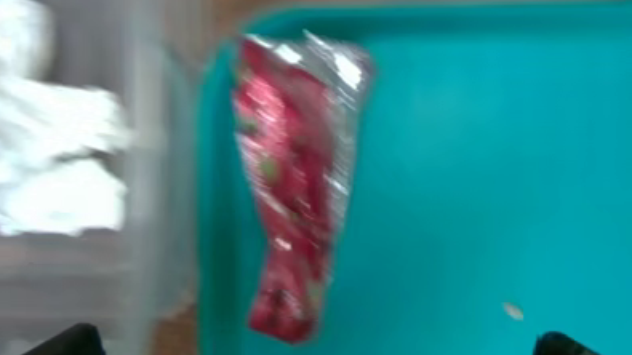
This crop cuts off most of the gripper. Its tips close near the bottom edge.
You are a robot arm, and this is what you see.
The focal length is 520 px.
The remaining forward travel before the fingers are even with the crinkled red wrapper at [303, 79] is 14.7 cm.
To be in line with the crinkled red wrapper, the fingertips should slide 0.7 cm to the left.
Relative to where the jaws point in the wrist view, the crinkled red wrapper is 0.9 cm up.
